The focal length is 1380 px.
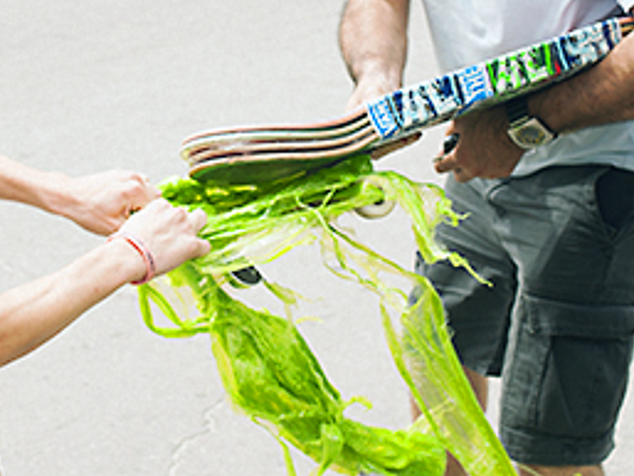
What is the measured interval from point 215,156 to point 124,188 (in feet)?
1.02

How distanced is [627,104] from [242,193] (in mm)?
739

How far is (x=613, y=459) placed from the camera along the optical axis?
4044 millimetres

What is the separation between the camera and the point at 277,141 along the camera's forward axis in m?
2.39

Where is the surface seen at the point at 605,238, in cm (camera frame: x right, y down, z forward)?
(58, 0, 284)

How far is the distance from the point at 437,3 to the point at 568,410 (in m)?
0.91

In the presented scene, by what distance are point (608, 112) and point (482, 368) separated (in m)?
0.85

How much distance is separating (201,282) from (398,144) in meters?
0.47

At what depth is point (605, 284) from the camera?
113 inches

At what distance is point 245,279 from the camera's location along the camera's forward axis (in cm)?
238

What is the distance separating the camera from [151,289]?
8.02 feet

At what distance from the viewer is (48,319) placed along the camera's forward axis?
2073mm

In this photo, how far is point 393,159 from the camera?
6722mm

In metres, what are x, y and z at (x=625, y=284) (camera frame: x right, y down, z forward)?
(0.62, 0.09, 2.88)

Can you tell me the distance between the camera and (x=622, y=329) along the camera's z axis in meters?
2.89

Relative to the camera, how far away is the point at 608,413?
2.89m

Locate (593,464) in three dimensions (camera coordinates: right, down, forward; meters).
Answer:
(0.56, 0.46, 2.93)

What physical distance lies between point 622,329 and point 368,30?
0.85 m
